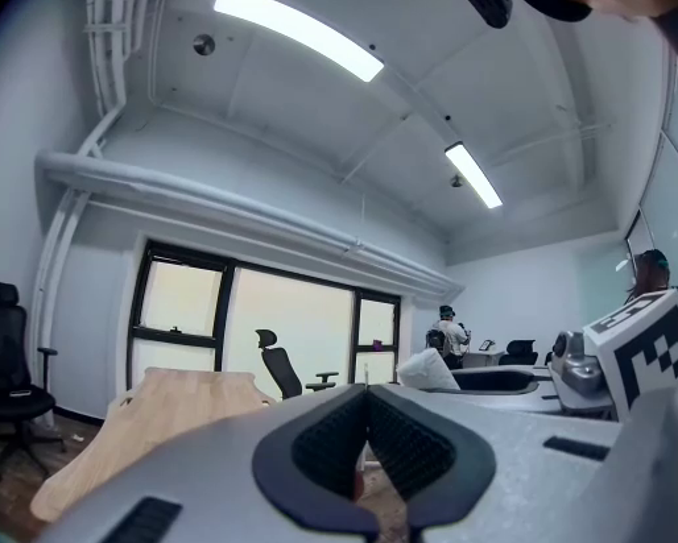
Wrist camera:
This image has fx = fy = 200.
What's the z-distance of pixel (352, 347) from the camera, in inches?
That's 104.0 in.

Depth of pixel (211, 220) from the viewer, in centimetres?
It's about 174.3 cm away.

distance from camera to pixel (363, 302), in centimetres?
Estimated at 292.9 cm.

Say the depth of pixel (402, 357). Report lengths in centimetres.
About 292.2 cm.

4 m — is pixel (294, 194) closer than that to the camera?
yes

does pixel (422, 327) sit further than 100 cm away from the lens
yes

